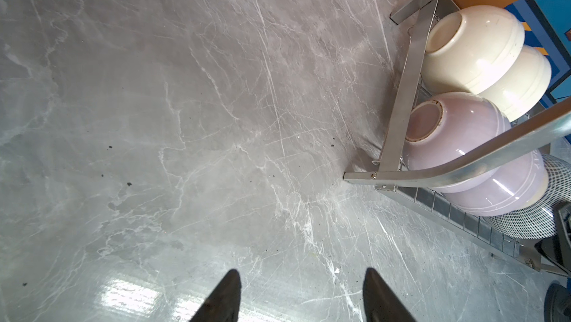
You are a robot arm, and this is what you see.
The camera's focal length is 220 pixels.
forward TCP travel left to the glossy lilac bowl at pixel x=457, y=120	15 centimeters.
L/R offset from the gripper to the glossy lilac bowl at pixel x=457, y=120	Right 15 centimeters.
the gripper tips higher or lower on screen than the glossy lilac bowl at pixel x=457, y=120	Lower.
